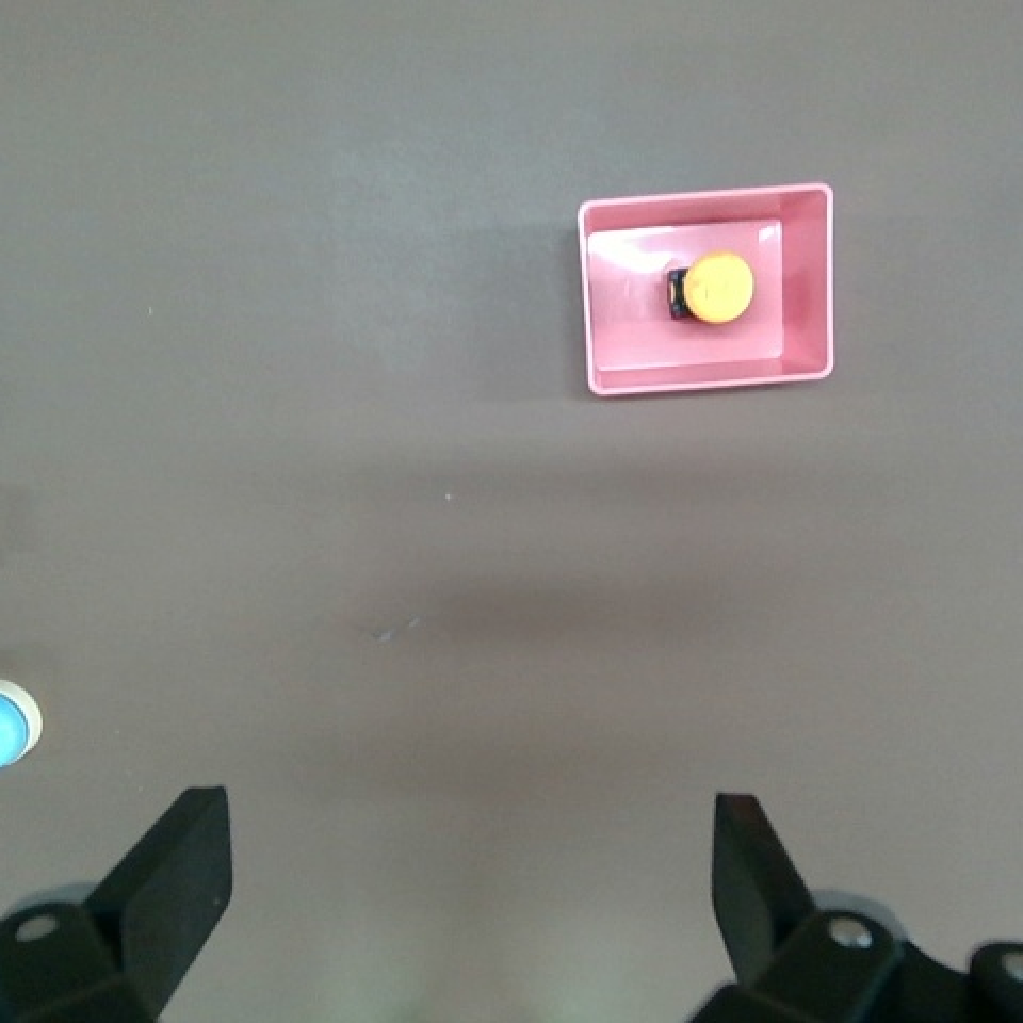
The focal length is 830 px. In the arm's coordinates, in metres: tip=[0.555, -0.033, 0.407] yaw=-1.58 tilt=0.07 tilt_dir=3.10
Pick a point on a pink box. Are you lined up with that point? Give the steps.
Pink box: pixel (810, 278)
Where the gripper would land: (513, 489)
Gap right in the picture ≈ 0.183 m
Gap up in the picture ≈ 0.135 m
Picture right, in the arm's axes = (cos(yaw), sin(yaw)) = (cos(-1.58), sin(-1.58)) = (-0.009, -1.000)
Picture up, in the arm's axes = (-sin(yaw), cos(yaw)) = (1.000, -0.009)
Move = gap right × picture right + gap up × picture up = 0.183 × (-0.009, -1.000) + 0.135 × (1.000, -0.009) = (0.133, -0.184) m
New position = tip + move = (0.555, -0.033) + (0.133, -0.184) = (0.688, -0.217) m
Length of the move = √(0.133² + (-0.184)²) = 0.227 m
Lined up (within 0.02 m)? 0.227 ≥ 0.02, so no
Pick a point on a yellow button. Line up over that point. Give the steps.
Yellow button: pixel (717, 286)
Where the gripper would land: (513, 489)
Gap right in the picture ≈ 0.117 m
Gap up in the picture ≈ 0.127 m
Picture right, in the arm's axes = (cos(yaw), sin(yaw)) = (cos(-1.58), sin(-1.58)) = (-0.009, -1.000)
Picture up, in the arm's axes = (-sin(yaw), cos(yaw)) = (1.000, -0.009)
Move = gap right × picture right + gap up × picture up = 0.117 × (-0.009, -1.000) + 0.127 × (1.000, -0.009) = (0.126, -0.118) m
New position = tip + move = (0.555, -0.033) + (0.126, -0.118) = (0.681, -0.151) m
Length of the move = √(0.126² + (-0.118)²) = 0.173 m
Lined up to begin with (within 0.02 m)? 0.173 ≥ 0.02, so no
